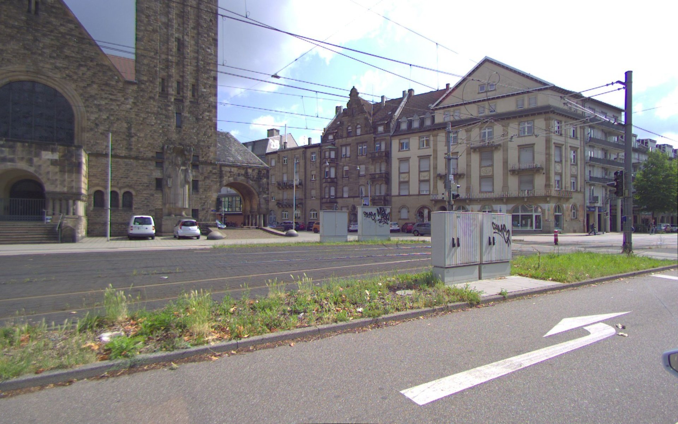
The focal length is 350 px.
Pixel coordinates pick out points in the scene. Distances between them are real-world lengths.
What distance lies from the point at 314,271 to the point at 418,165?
49982 millimetres

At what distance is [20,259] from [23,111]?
966 inches

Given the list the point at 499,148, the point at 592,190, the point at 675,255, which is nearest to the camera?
the point at 675,255

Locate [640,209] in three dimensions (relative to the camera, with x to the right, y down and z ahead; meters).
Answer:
(60.29, -0.97, 70.26)

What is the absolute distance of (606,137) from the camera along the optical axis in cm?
5362

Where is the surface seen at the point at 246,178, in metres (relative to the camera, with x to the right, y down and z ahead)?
(-9.86, -3.53, 36.04)

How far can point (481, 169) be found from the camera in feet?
165

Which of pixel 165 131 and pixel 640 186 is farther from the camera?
pixel 640 186

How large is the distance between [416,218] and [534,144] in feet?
62.9

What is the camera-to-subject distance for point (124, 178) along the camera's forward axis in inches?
1201

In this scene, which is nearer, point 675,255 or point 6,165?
point 675,255

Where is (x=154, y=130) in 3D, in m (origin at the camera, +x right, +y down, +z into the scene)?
(-17.04, -7.33, 31.74)

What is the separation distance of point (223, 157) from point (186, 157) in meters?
3.46

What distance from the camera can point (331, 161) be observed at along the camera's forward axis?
64.9m

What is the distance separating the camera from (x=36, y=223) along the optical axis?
80.1 ft

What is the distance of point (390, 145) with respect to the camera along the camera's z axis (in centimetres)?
5854

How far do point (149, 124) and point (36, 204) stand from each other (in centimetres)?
1047

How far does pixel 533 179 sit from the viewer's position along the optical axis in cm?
4654

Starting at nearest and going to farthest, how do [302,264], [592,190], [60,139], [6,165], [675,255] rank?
[302,264], [675,255], [6,165], [60,139], [592,190]

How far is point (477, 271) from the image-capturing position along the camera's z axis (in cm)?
771

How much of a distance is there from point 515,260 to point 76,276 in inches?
434

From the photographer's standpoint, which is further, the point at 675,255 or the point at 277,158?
the point at 277,158

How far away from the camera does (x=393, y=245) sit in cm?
1726
